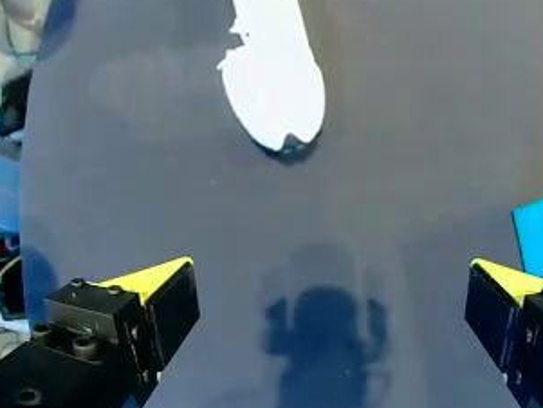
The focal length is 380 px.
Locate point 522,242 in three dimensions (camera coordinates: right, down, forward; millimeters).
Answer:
(283, 58, 370)

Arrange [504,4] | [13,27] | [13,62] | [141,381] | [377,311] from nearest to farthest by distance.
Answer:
[141,381], [377,311], [504,4], [13,62], [13,27]

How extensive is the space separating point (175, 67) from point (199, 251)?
236 mm

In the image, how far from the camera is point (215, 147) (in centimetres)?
44.3

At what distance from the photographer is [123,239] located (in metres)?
0.44

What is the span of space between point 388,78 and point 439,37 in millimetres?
100

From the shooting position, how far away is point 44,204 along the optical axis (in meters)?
0.46

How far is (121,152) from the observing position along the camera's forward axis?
457mm

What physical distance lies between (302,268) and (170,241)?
153 mm

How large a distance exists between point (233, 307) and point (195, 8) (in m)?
0.40

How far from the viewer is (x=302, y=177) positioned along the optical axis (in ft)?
1.39

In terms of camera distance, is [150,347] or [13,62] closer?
[150,347]

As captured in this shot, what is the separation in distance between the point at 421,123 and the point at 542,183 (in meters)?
0.18

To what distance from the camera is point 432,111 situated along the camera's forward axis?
0.42 meters

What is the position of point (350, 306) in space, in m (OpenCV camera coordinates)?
(0.082, 0.113, 0.398)

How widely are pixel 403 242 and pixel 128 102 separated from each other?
1.253ft

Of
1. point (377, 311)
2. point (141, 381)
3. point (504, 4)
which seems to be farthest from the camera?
point (504, 4)

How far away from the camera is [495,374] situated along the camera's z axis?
1.184 ft

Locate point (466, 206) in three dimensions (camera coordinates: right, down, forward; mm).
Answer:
(220, 10, 395)

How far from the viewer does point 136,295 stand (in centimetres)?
8.6

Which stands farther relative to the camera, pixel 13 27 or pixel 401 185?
pixel 13 27

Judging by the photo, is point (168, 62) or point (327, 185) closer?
point (327, 185)

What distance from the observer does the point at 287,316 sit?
405 mm
